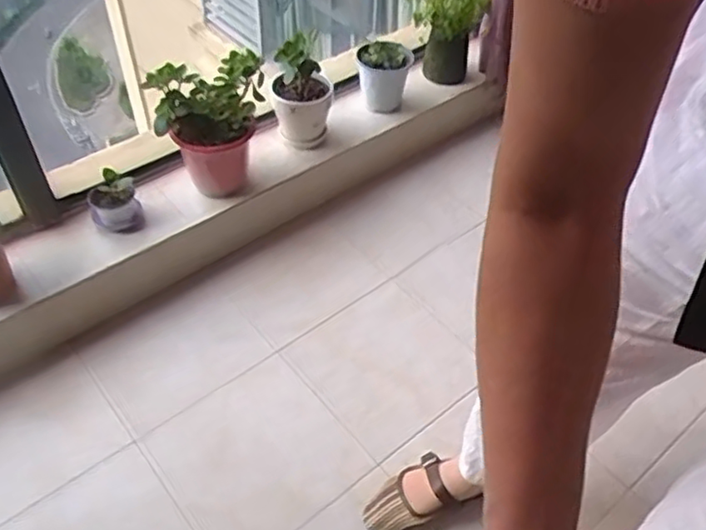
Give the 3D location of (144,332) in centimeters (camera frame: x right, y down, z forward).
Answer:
(-39.9, 13.0, 126.3)

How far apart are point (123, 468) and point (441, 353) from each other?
60.5cm

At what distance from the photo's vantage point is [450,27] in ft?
5.06

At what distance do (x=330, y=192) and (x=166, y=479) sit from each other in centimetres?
71.9

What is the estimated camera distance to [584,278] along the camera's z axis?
35.8 cm

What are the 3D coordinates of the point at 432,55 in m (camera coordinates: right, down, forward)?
(0.199, -0.524, 1.651)

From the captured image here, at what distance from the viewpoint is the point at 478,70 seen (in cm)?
170.1

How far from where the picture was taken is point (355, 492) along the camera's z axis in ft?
3.55

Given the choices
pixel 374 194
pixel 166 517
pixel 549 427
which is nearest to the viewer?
pixel 549 427

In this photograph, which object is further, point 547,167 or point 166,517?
point 166,517

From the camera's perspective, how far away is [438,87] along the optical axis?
1.66 meters

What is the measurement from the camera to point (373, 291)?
1.36m

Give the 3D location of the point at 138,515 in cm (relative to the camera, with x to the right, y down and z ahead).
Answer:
(-34.0, 39.7, 104.8)

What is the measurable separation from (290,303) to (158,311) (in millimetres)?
260

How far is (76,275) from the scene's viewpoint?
118.7cm

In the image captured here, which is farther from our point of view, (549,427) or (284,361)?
(284,361)

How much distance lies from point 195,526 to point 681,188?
862 millimetres

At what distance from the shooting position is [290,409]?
3.857 ft

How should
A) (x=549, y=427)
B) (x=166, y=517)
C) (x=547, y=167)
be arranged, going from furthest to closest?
1. (x=166, y=517)
2. (x=549, y=427)
3. (x=547, y=167)

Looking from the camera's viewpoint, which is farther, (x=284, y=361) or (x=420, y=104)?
(x=420, y=104)

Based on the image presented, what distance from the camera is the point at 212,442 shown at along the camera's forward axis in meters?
1.13

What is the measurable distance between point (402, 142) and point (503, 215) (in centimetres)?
126.7

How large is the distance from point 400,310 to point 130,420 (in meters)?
0.55
